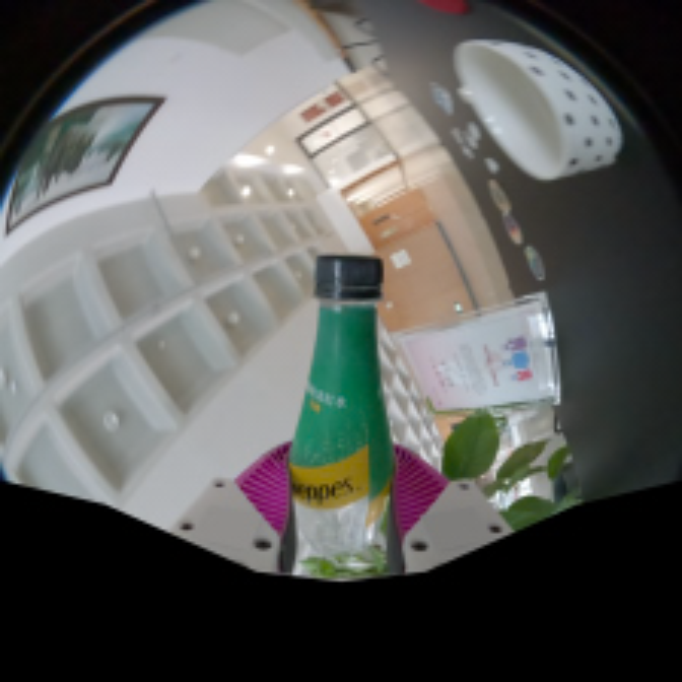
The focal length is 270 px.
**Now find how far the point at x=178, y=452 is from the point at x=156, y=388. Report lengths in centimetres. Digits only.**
61.1

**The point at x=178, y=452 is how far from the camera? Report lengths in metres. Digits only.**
1.886

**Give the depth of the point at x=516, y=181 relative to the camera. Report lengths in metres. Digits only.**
0.246

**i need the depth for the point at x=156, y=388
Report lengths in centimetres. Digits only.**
196.9

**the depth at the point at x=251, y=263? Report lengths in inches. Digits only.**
154.6

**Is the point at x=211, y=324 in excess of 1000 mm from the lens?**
yep

